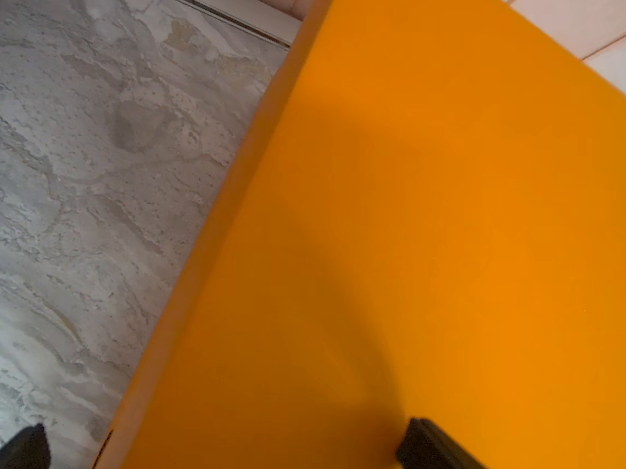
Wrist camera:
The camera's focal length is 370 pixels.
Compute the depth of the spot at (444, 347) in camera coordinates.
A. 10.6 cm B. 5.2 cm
A

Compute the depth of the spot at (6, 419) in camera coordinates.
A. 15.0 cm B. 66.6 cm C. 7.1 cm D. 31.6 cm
A

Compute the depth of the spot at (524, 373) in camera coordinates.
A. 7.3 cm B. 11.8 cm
B

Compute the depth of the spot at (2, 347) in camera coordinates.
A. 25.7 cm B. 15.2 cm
B

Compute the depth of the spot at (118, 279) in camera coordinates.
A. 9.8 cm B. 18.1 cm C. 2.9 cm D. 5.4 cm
B

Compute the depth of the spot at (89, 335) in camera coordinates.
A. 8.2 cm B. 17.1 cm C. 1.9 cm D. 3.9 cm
B

